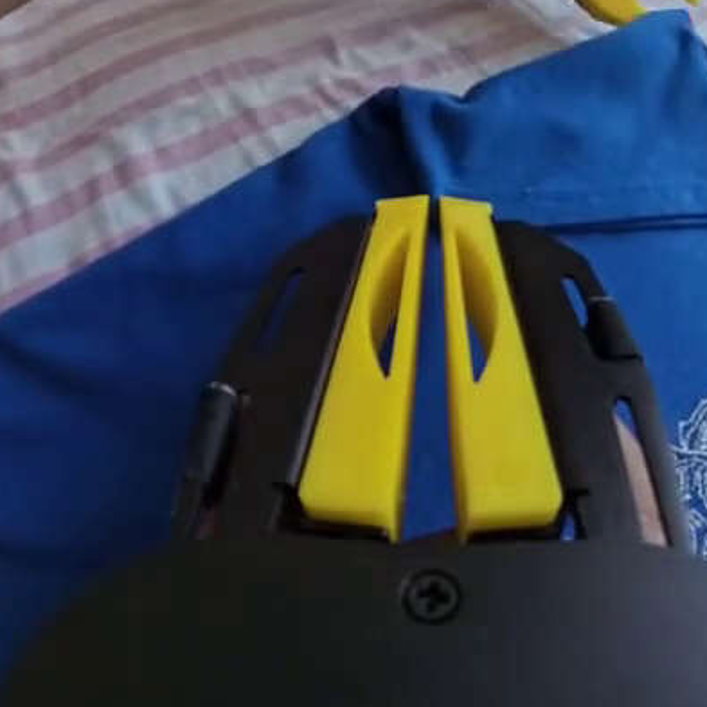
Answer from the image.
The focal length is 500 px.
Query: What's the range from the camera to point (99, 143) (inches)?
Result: Its depth is about 11.0 inches.
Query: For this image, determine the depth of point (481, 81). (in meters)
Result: It's roughly 0.302 meters from the lens.
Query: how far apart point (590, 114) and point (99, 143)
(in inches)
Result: It comes to 12.5 inches.
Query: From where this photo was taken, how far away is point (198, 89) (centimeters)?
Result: Close to 29.1 centimeters.
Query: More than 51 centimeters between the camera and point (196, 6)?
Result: No.
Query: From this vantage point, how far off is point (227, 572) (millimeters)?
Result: Point (227, 572) sits about 58 millimeters away.
